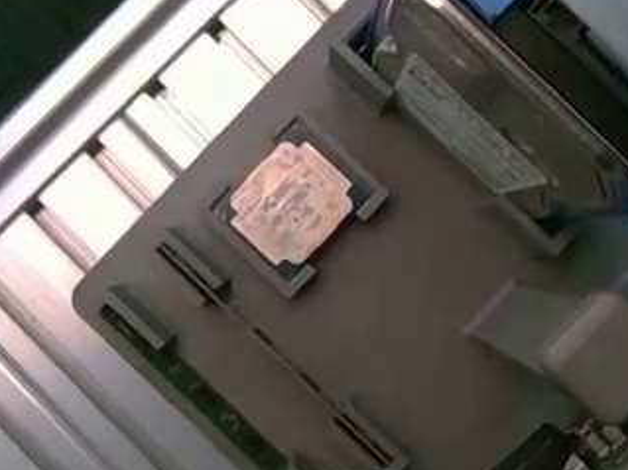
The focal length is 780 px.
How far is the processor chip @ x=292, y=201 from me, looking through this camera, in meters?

Approximately 0.339 m

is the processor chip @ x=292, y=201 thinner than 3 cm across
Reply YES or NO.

NO

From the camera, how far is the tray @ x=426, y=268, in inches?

Approximately 13.8 in

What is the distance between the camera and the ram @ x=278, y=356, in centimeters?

Approximately 33.3 cm

